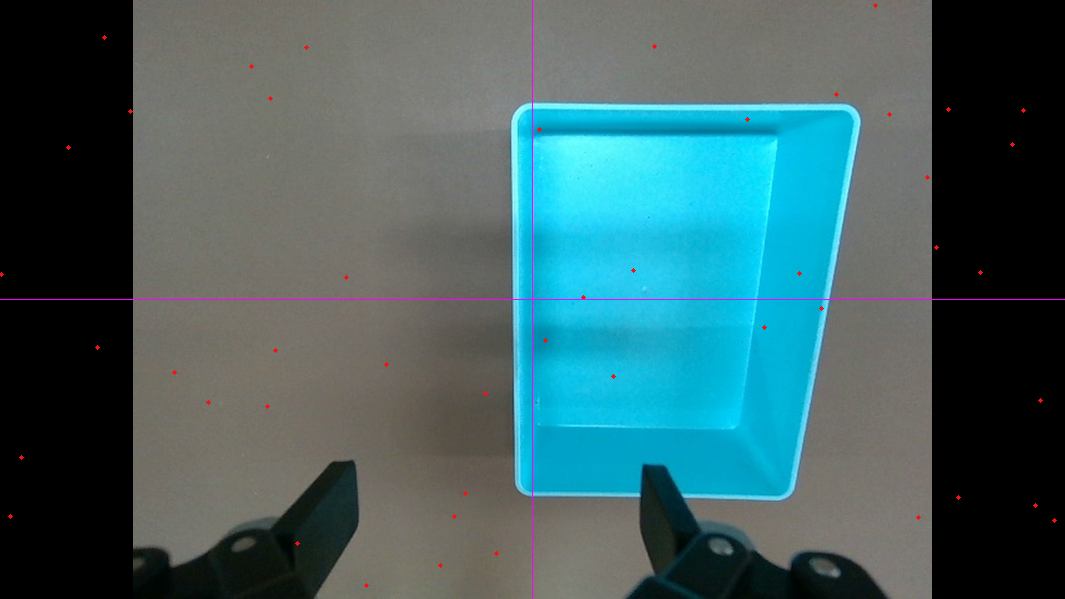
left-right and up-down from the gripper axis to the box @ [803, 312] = 23 centimeters to the right / 2 centimeters up
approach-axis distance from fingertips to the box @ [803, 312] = 23 centimeters
